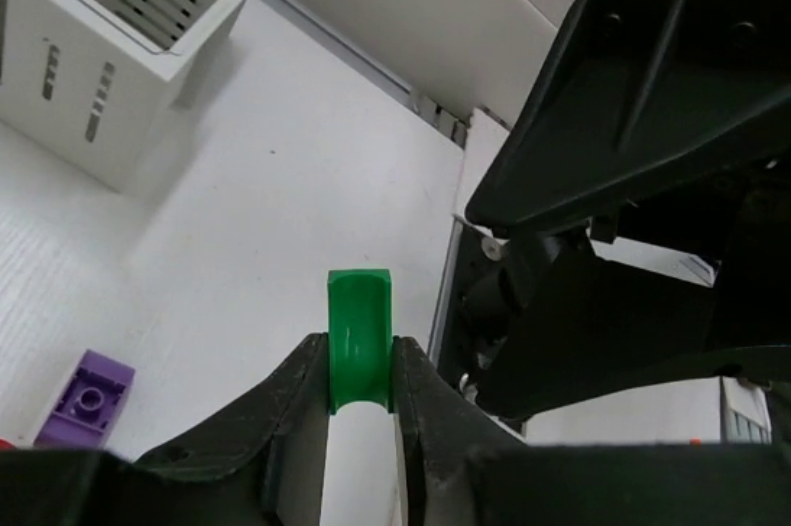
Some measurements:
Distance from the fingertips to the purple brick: two hundred fifty-eight millimetres.
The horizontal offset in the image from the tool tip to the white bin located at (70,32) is one hundred sixty-six millimetres left.
